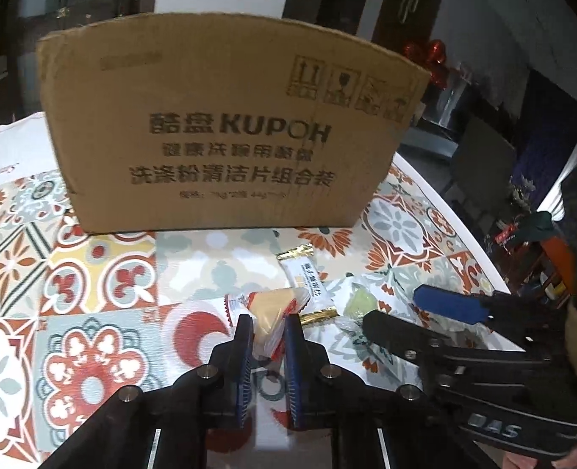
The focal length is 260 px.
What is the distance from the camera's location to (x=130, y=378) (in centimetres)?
10.4

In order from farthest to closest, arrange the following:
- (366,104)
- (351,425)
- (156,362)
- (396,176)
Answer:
(396,176) > (366,104) > (156,362) > (351,425)

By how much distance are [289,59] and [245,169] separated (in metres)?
0.072

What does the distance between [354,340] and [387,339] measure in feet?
0.125

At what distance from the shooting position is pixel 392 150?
17.0 cm

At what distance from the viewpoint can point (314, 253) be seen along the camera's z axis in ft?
0.656

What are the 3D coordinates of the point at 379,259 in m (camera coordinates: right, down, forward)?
(0.078, 0.020, 0.213)

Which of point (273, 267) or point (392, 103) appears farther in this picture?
point (273, 267)

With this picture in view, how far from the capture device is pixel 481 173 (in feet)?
3.428

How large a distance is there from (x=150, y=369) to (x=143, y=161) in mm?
118

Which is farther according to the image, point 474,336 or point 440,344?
point 474,336

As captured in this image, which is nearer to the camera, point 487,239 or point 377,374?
point 377,374

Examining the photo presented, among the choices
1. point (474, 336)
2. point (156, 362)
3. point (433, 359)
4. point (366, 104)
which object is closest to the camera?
point (433, 359)

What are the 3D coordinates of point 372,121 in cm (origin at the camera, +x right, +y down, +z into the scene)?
(5.3, -7.1, 14.8)

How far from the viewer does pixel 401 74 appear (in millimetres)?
124

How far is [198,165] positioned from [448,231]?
292mm

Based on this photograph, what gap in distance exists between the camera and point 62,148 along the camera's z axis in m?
0.101

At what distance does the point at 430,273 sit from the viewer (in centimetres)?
21.9

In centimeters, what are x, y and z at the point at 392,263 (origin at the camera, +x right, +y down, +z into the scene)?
(9.2, 2.4, 21.5)

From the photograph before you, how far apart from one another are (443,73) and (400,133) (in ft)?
9.664

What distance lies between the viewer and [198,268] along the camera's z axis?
16.5 centimetres

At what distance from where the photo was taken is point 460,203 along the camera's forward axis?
1.654 meters

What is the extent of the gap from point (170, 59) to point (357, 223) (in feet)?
0.669
